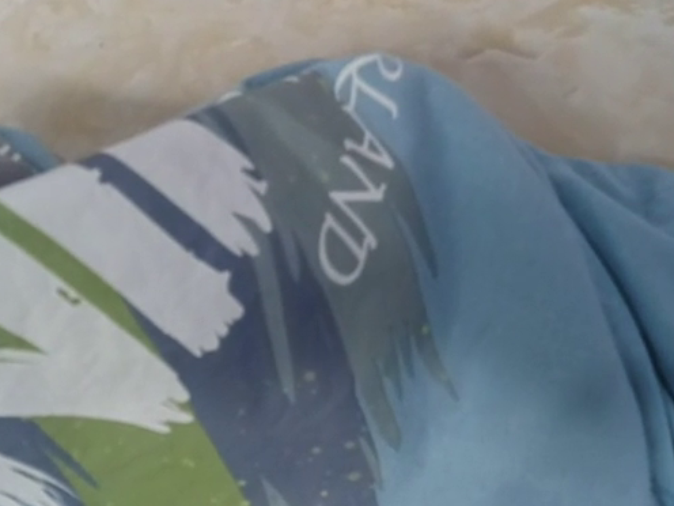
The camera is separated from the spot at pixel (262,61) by 25.3 centimetres.
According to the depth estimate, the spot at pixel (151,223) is 15.7 centimetres from the camera.
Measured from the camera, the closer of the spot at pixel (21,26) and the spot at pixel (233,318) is the spot at pixel (233,318).
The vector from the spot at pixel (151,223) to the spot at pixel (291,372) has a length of 5.5 centimetres.
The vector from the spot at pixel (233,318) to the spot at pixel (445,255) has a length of 6.3 centimetres.
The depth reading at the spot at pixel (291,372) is 18.1 centimetres.
